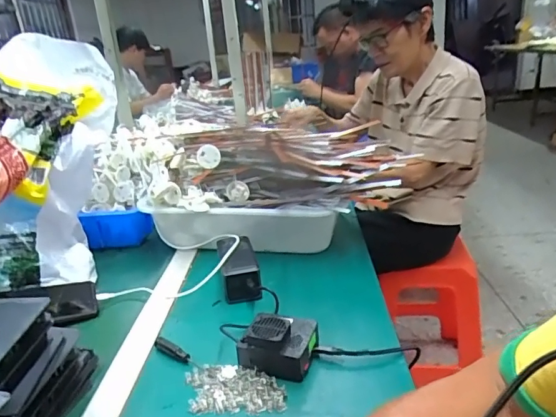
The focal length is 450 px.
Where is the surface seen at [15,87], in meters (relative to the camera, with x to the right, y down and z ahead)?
(-0.420, -0.193, 0.721)

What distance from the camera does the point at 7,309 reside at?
440mm

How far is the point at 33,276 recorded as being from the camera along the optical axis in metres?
0.680

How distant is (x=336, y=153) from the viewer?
75.2 cm

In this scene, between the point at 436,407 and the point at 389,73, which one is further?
the point at 389,73

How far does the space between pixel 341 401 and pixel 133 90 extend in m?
2.432

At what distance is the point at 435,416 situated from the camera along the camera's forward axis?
1.087 feet

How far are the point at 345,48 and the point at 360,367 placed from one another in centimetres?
181.0

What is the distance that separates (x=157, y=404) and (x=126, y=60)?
7.240ft

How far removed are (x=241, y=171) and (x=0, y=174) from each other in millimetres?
356

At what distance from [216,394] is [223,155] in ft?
1.338

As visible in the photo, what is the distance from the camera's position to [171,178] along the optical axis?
2.579 feet

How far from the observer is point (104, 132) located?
0.763 m

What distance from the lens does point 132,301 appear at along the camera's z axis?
2.249 ft

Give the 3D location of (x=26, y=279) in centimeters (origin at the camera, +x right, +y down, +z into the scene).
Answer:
(-37.7, 10.6, 67.5)

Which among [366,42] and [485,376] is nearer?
[485,376]

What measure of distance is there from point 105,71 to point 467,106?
801 millimetres

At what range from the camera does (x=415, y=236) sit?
46.05 inches

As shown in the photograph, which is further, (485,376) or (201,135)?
(201,135)

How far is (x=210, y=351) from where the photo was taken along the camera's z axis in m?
0.535

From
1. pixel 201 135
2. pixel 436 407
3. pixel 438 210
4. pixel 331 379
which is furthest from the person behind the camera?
pixel 438 210

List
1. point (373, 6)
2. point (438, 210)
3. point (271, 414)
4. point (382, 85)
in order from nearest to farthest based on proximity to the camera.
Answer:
point (271, 414) < point (373, 6) < point (438, 210) < point (382, 85)

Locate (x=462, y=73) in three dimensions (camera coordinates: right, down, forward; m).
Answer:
(0.436, -0.320, 1.067)
